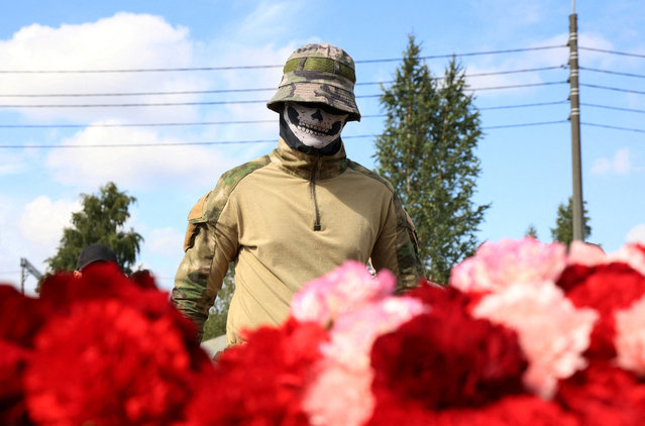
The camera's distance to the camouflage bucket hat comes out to 3.04 m.
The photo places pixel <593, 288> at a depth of 1.59 m.
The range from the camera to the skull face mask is 3.03 m.
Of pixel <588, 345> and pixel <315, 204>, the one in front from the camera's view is pixel <588, 345>.
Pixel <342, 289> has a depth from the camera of 1.60 m.
